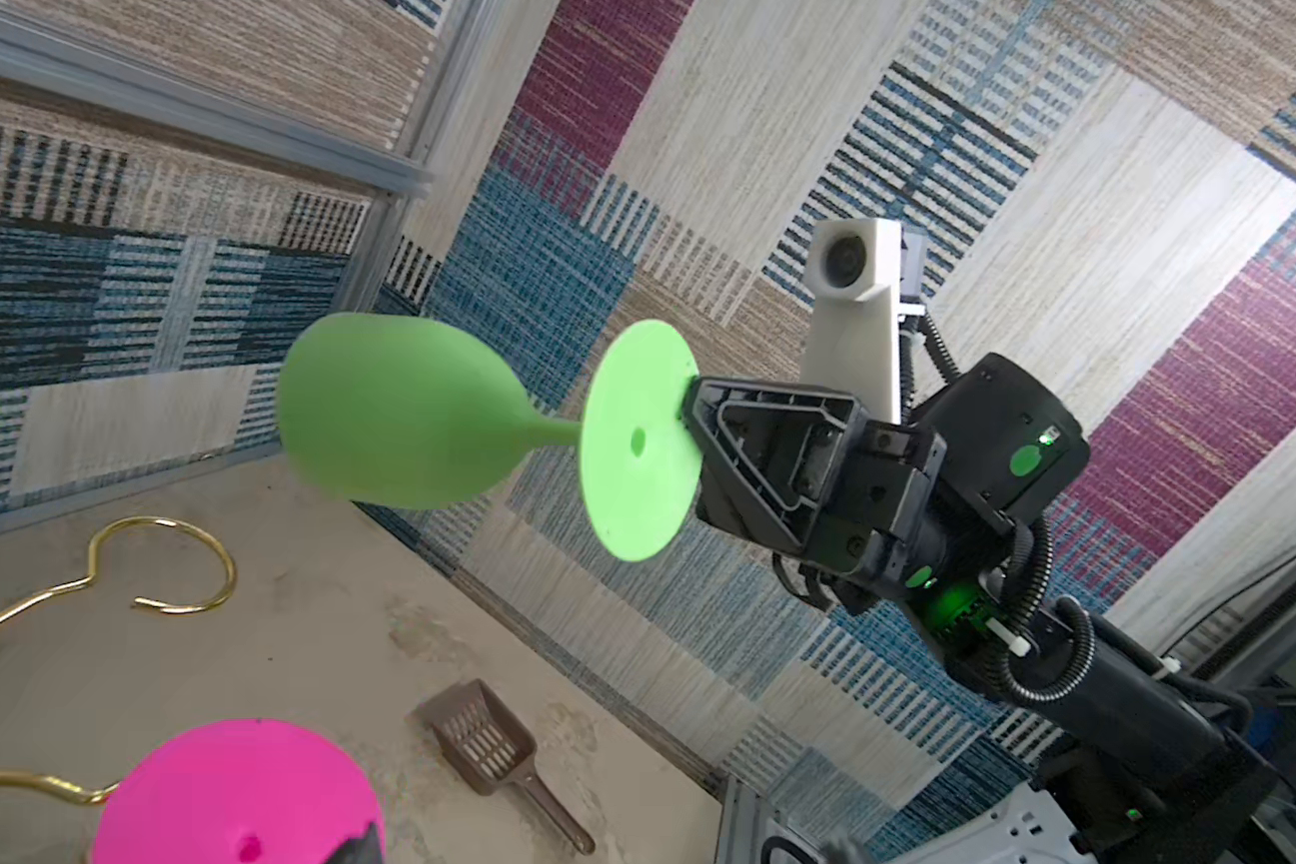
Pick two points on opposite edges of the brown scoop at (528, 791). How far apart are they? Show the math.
True size ≈ 20.1 cm
Edge pixels: (441, 692), (583, 853)
Size in the image = √((583 - 441)² + (853 - 692)²) = 215 px
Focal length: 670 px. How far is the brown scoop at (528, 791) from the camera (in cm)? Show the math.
Depth = focal length · true size / size in the image = 670 · 20.1 / 215 = 62.6 cm
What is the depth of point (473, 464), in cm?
27.0
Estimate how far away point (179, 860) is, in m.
0.180
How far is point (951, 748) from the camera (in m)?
0.792
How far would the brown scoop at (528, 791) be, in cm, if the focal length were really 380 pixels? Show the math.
Depth = focal length · true size / size in the image = 380 · 20.1 / 215 = 35.5 cm
